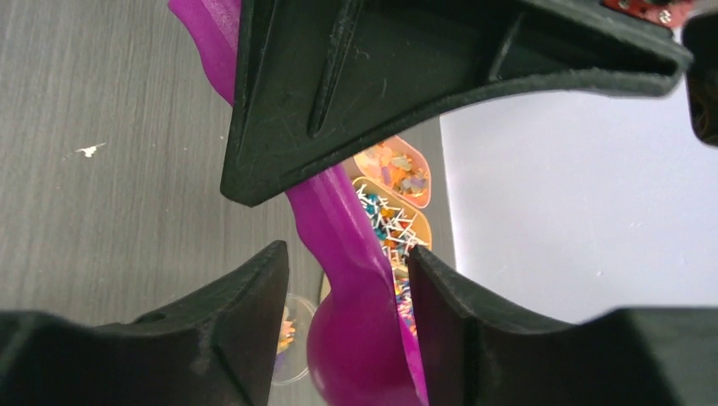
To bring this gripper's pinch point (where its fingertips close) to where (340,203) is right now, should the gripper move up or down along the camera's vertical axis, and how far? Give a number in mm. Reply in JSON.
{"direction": "up", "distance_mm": 19}

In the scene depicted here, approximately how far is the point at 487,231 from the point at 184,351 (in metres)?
0.710

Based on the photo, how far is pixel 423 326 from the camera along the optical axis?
0.114m

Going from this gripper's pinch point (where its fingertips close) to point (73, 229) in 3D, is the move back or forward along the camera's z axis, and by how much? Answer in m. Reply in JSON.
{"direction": "forward", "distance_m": 0.139}

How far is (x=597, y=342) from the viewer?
3.9 centimetres

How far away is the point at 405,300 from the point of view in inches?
20.57

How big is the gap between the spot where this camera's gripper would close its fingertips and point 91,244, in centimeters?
25.7

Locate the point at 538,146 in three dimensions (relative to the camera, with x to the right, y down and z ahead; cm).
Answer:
(33.7, -11.1, 66.8)

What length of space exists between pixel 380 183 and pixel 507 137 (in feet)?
1.116

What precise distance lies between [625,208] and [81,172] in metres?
0.696

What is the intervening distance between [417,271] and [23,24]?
0.377 m

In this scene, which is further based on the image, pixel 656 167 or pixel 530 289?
pixel 530 289

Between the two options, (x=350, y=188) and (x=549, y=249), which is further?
(x=549, y=249)

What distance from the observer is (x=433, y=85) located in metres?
0.094

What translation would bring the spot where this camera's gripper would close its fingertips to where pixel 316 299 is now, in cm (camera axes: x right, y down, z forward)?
(-4.4, 9.5, 30.0)

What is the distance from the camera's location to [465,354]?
73mm

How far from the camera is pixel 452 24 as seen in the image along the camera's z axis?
0.286ft

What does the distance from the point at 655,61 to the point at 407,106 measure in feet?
0.178

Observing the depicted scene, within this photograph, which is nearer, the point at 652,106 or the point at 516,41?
the point at 516,41

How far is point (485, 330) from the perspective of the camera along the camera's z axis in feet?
0.207

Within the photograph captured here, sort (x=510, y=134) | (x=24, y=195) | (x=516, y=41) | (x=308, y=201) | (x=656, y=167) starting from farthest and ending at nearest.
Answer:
(x=510, y=134)
(x=656, y=167)
(x=24, y=195)
(x=308, y=201)
(x=516, y=41)

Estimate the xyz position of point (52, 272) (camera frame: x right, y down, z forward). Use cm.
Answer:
(-22.9, 4.9, 27.4)

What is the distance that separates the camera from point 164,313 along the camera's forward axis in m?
0.078

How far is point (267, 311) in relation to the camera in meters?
0.112

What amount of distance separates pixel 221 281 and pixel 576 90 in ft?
0.330

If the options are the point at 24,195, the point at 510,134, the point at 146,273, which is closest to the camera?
the point at 24,195

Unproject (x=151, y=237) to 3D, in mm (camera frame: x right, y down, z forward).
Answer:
(-184, 27, 329)
